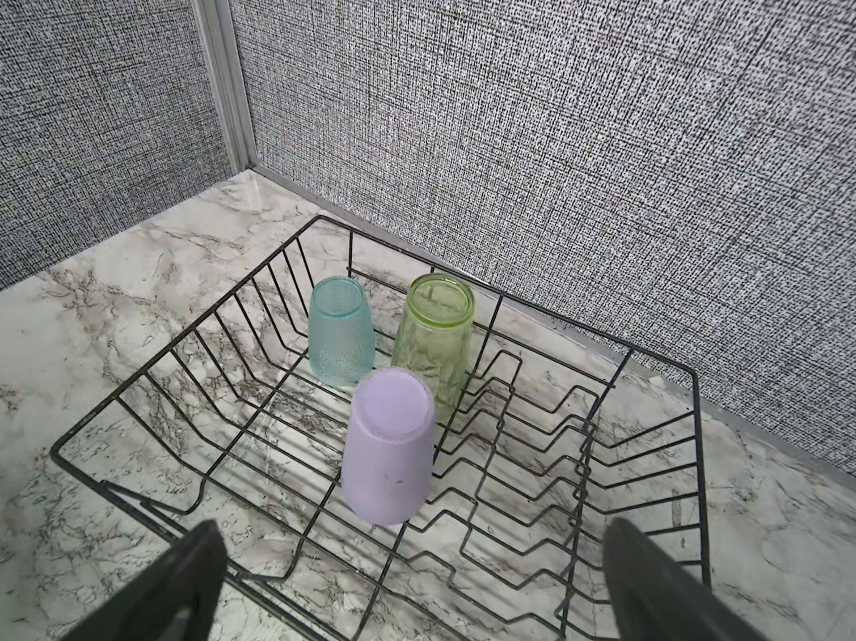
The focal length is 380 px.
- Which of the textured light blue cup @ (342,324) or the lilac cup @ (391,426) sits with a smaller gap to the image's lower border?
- the lilac cup
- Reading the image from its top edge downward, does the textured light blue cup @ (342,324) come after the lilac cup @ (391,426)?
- no
